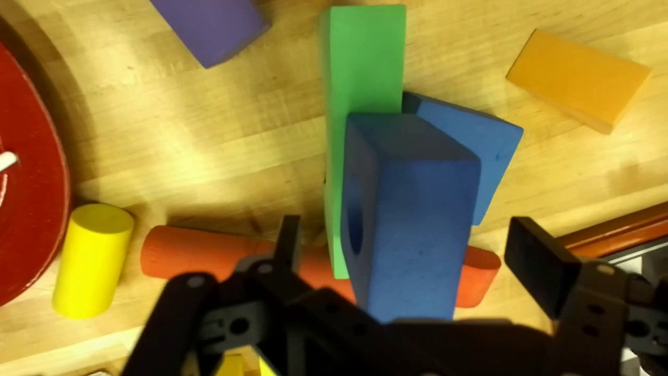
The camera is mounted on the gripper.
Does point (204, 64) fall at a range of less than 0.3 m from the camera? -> Yep
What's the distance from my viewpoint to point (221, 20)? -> 0.173 m
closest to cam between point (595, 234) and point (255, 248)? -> Point (255, 248)
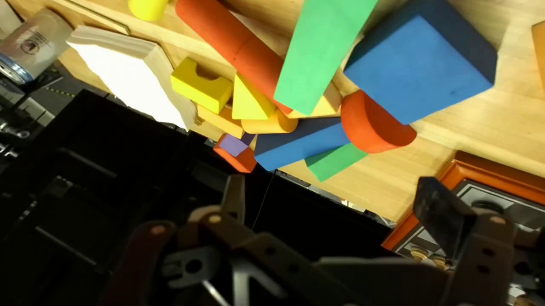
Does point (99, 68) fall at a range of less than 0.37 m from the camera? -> Nope
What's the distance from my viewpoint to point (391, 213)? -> 0.527 m
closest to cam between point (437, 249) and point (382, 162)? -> Point (382, 162)
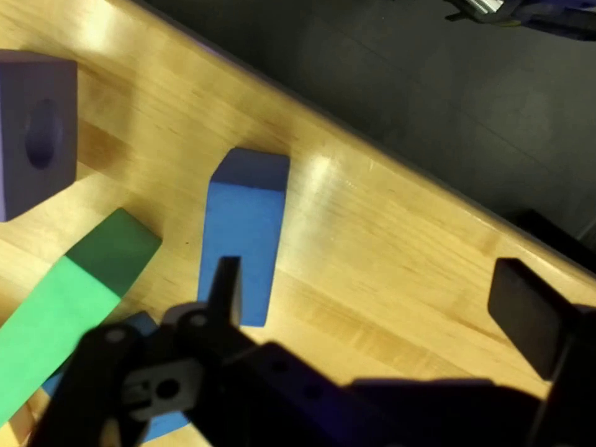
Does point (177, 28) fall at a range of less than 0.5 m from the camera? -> Yep
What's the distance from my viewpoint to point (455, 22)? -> 1.182 m
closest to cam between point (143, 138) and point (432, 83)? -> Point (143, 138)
